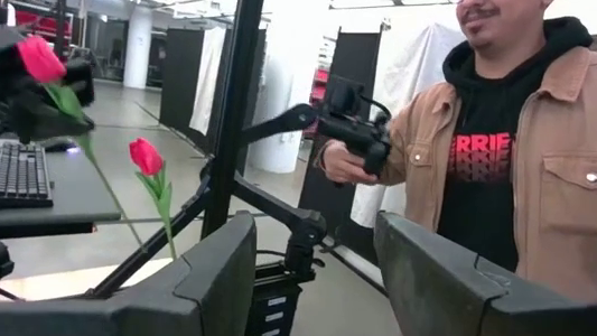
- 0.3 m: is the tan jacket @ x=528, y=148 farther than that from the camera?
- yep
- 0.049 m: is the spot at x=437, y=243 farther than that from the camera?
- yep
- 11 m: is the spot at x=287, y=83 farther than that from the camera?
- nope
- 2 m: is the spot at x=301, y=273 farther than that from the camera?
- nope
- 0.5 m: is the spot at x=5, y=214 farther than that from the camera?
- yep
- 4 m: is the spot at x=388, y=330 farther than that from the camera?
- nope
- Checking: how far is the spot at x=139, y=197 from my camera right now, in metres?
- around 3.14 m
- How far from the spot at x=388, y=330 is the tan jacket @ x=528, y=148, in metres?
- around 1.98 m
